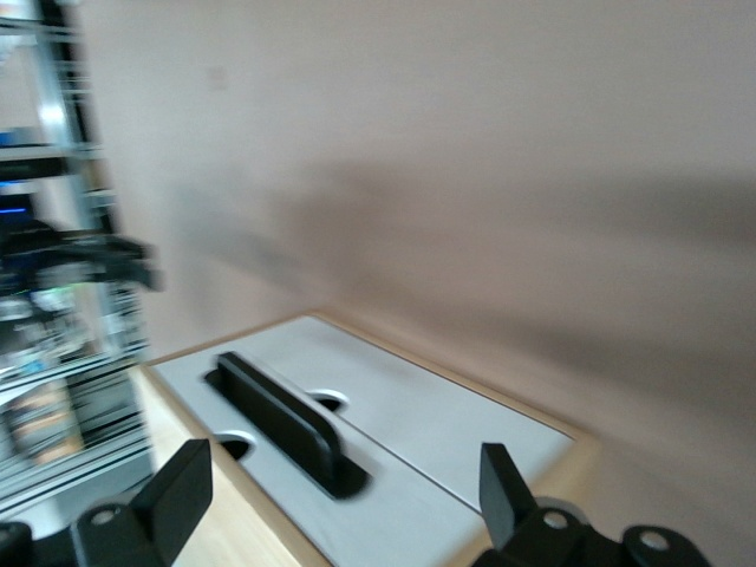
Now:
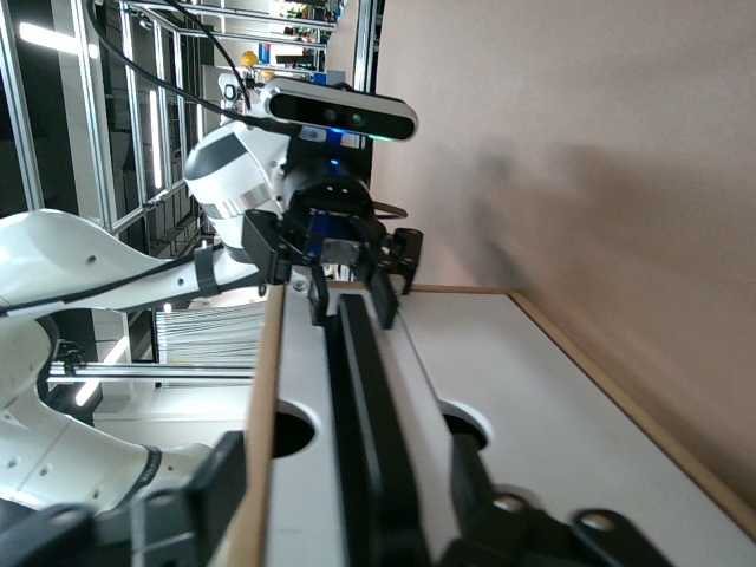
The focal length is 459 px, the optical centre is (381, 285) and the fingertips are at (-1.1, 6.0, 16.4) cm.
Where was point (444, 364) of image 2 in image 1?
[295, 374]
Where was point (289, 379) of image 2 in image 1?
[212, 421]
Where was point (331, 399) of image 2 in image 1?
[247, 420]
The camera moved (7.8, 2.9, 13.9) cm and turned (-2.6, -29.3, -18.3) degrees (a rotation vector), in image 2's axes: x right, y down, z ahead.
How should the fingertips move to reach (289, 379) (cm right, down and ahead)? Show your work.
Match in image 1: (212, 421)
Lens distortion: small
Corrected for the turn = (212, 421) rotated by (2.6, 29.3, 18.3) degrees = (423, 371)
Disparity in x = 423 − 289 = 134 px
Pixels from centre = 423 − 381 = 42 px
Depth = (focal length × move right − pixels from centre × move ahead) / disparity = (459 × 7.8 − 42 × 13.9) / 134 = (3580.2 − 583.8) / 134 = 2996.4 / 134 = 22.4 cm
Right of the camera = (x − centre x) × depth / focal length = (289 − 381) × 22.4 / 459 = -4.5 cm
Down from the camera = (y − centre y) × depth / focal length = (379 − 285) × 22.4 / 459 = 4.6 cm
Offset = (right, down, depth) − fingertips = (-4.5, 4.6, 22.4) − (-1.1, 6.0, 16.4) = (-3.4, -1.4, 6.0) cm
If I closed now, would that point be between the fingertips? no
